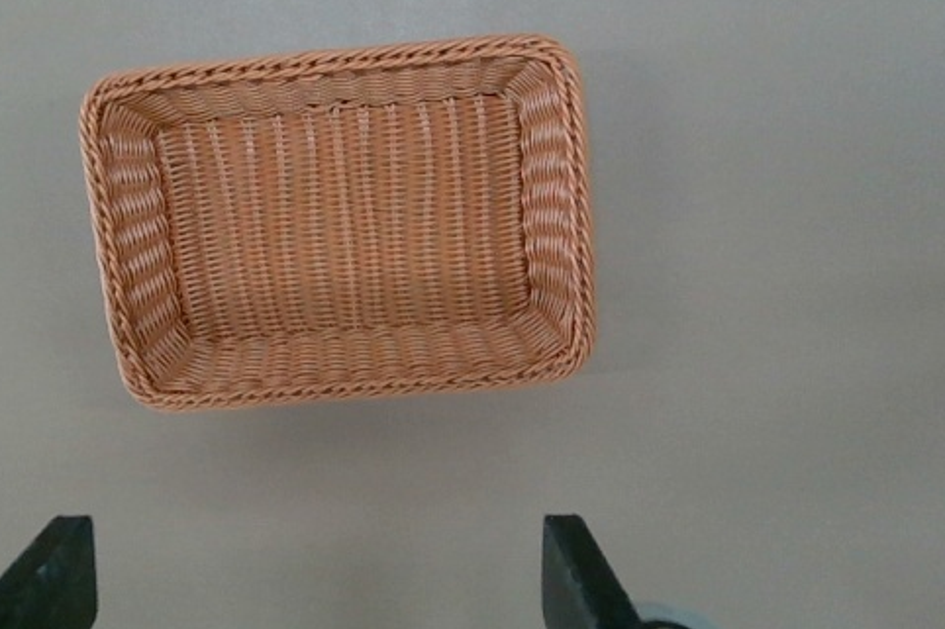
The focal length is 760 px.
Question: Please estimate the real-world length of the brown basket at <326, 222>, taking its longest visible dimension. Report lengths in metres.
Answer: 0.340 m

